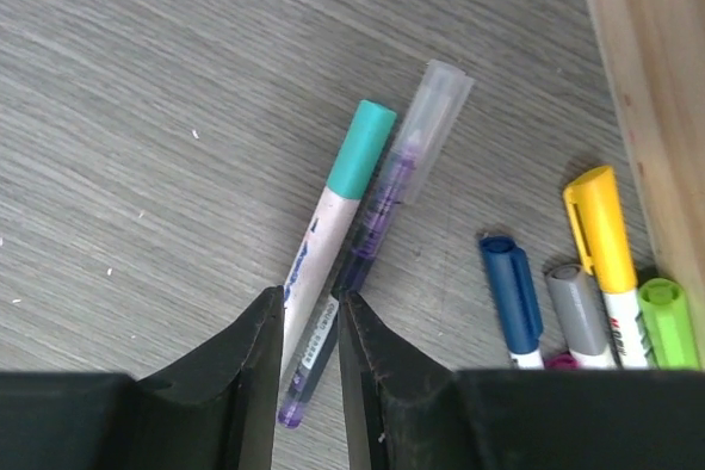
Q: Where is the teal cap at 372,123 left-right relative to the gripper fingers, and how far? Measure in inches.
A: 0.8 inches to the right.
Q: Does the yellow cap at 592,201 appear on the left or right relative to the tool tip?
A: Right.
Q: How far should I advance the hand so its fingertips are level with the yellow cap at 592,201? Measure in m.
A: Approx. 0.021 meters.
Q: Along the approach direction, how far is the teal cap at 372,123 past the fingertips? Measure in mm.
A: Approx. 39 millimeters.
